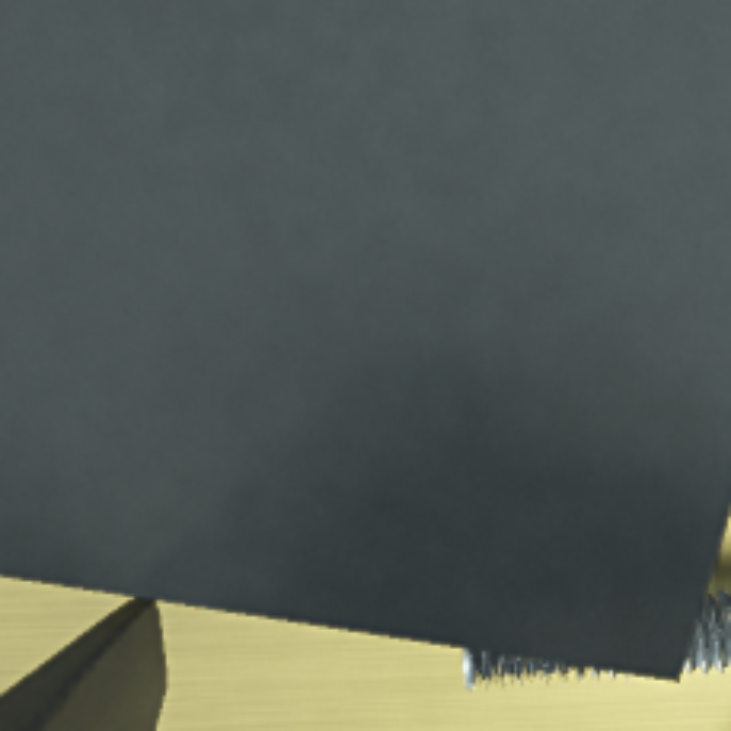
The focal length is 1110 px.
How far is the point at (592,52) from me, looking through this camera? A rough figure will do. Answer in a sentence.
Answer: It's 10 cm away.
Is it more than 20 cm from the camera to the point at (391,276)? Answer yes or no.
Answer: no
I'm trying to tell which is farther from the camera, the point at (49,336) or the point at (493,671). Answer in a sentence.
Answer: The point at (493,671) is the more distant one.
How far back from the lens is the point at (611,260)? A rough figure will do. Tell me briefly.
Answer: 10 cm, roughly.
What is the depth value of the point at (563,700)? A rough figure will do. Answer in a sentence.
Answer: The camera is 18 cm from the point at (563,700).
